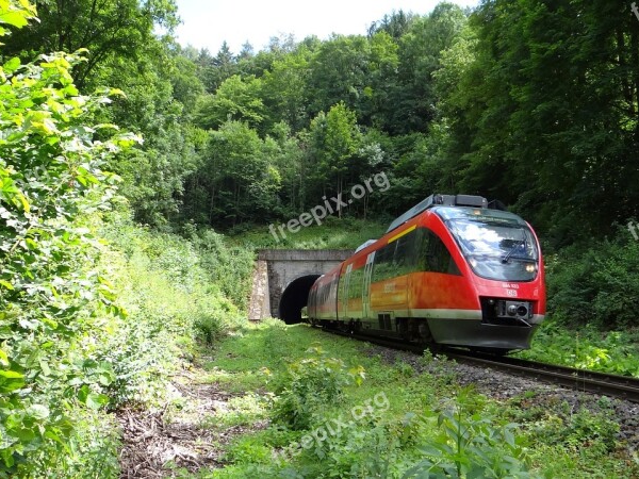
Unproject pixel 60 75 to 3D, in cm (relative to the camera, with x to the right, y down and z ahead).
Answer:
(-169, -108, 343)

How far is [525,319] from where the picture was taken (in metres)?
8.58

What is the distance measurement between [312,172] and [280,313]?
58.2ft

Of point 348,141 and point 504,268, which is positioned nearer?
point 504,268

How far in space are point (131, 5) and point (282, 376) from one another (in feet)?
57.9

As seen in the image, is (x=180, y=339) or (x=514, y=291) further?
(x=180, y=339)

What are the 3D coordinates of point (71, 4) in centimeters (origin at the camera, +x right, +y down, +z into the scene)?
(-848, -809, 1803)

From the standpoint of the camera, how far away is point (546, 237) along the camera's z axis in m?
20.7

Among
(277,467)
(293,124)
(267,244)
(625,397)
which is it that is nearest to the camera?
(277,467)

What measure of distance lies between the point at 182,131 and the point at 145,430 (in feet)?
130

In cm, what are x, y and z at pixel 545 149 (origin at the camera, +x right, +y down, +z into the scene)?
(841, -334, 1822)

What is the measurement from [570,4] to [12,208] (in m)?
18.3

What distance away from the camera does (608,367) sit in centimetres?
831

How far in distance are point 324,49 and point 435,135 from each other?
118 feet

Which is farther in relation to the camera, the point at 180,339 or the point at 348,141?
the point at 348,141

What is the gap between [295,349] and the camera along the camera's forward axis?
1332 centimetres

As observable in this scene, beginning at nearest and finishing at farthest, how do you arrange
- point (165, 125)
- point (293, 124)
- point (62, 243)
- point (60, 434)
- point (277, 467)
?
1. point (60, 434)
2. point (62, 243)
3. point (277, 467)
4. point (165, 125)
5. point (293, 124)

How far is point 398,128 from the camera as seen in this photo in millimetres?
61307

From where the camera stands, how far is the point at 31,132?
10.4 feet

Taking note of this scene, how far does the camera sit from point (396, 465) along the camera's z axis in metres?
3.77

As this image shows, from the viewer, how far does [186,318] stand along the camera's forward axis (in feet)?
43.0

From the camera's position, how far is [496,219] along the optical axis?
9669mm

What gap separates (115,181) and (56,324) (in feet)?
4.26
